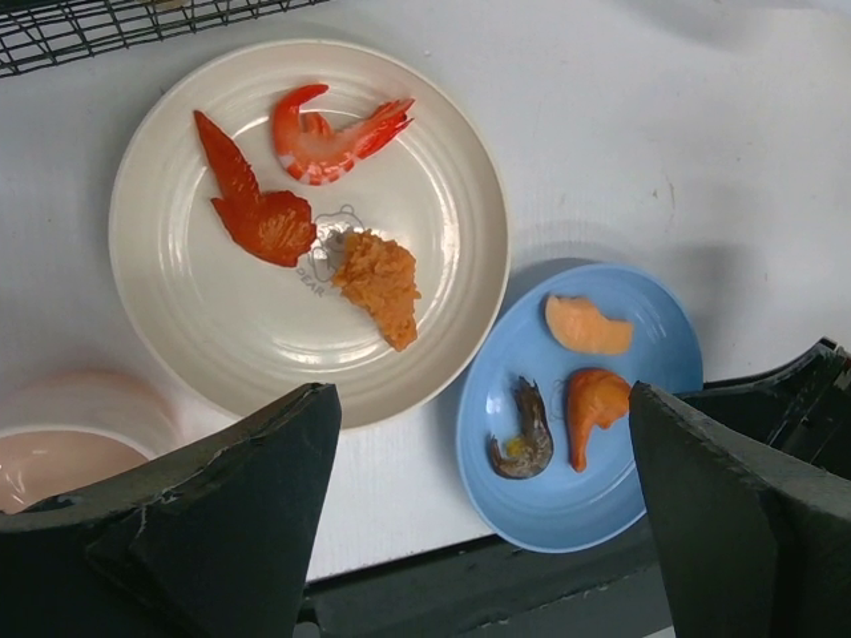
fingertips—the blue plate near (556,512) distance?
28.5 centimeters.
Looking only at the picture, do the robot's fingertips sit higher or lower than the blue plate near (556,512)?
Higher.
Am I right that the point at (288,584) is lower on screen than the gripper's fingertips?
Yes.
